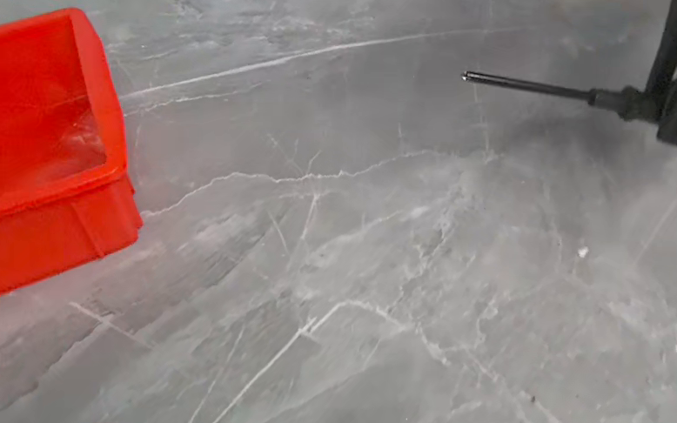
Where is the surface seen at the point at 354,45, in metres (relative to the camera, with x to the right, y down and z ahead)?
(0.013, -0.116, 0.426)

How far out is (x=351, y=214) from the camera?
0.331 metres

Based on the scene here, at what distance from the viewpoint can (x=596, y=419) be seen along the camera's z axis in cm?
25.3

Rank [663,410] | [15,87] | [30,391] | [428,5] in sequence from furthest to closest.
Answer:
[428,5]
[15,87]
[30,391]
[663,410]

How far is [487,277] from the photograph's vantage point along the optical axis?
0.980 ft

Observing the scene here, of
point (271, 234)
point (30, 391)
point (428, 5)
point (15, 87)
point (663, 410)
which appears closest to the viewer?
point (663, 410)

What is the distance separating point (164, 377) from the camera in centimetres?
28.6

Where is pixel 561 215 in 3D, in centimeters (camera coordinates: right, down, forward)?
(12.7, 0.2, 31.8)

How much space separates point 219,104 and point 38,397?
0.183 meters

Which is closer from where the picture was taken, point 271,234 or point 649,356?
point 649,356

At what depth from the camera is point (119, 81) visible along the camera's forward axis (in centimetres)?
41.5

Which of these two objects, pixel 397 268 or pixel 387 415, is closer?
pixel 387 415

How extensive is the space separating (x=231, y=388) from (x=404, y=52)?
245 millimetres

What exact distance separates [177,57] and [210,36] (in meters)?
0.030

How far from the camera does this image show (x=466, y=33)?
0.426m

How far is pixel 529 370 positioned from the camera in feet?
0.881

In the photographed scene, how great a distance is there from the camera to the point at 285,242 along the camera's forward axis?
1.064ft

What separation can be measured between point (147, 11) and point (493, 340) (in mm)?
351

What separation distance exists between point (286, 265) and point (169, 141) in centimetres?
12.0

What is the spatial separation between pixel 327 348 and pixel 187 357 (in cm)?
6.3

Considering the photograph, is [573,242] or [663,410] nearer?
[663,410]

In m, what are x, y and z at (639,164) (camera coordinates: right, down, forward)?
(0.185, -0.026, 0.335)

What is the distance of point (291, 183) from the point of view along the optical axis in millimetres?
349
